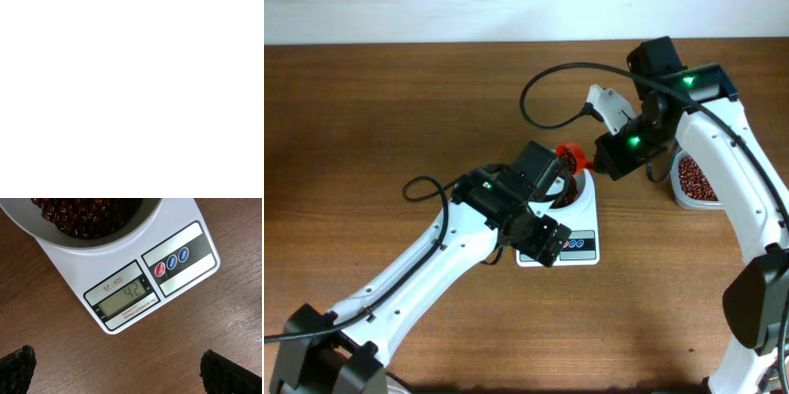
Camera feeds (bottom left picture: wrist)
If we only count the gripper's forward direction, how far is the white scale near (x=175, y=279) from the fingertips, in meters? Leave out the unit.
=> 0.113
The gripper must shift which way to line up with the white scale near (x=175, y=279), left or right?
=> right
